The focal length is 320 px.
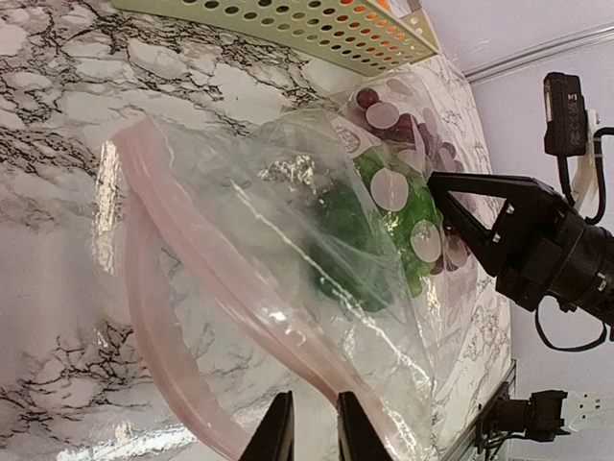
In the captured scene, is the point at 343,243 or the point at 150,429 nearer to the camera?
the point at 150,429

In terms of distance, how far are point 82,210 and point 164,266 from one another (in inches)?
1.90

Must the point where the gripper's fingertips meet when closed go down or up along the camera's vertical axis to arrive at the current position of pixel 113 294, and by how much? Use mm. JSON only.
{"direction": "up", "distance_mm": 27}

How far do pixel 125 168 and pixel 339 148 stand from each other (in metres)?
0.12

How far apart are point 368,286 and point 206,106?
0.14m

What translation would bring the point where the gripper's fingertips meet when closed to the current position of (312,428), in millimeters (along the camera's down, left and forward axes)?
(75, 2, 99)

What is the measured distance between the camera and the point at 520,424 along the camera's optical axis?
16.25 inches

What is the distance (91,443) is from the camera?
10.2 centimetres

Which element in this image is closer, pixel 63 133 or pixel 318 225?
pixel 63 133

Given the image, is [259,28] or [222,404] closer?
[222,404]

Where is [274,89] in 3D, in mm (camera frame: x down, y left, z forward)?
(-106, 28, 217)

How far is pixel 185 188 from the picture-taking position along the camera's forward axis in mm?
160

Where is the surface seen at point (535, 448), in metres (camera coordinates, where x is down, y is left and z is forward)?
(0.521, -0.552, 0.552)

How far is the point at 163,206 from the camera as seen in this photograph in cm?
14.9

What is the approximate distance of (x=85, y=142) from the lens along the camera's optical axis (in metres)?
0.12

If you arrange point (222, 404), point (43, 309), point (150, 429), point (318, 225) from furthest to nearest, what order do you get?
point (318, 225), point (222, 404), point (150, 429), point (43, 309)

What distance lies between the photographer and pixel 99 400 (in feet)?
0.36

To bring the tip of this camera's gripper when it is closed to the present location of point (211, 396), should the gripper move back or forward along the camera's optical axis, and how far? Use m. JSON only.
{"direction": "forward", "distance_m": 0.057}

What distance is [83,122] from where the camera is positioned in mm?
123

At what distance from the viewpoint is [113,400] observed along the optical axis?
11.5cm

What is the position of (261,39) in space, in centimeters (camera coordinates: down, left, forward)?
(-15.0, 3.9, 21.4)

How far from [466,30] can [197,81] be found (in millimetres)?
670

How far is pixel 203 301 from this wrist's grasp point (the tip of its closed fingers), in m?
0.09

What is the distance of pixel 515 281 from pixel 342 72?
236 millimetres

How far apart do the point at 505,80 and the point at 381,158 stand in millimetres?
752

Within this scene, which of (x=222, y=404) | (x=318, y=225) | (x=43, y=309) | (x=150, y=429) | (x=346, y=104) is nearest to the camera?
(x=43, y=309)

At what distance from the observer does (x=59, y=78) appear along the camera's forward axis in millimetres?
113
